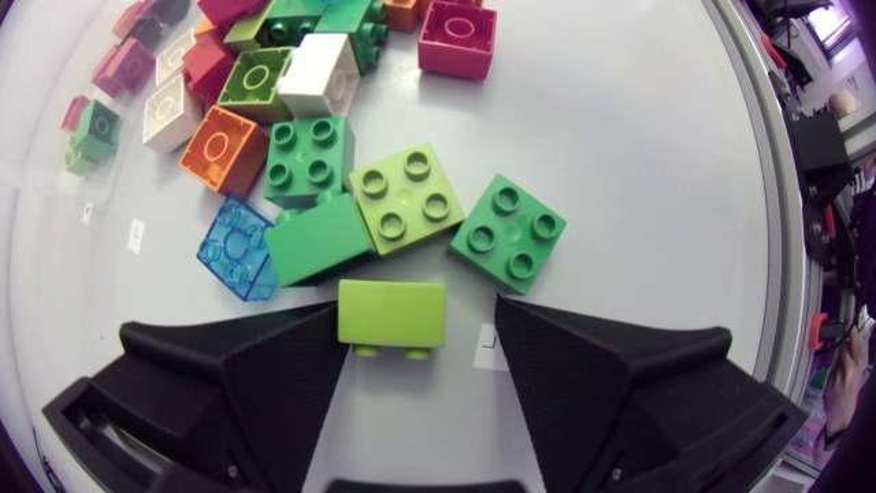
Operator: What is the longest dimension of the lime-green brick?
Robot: Best guess, 3.0 centimetres.
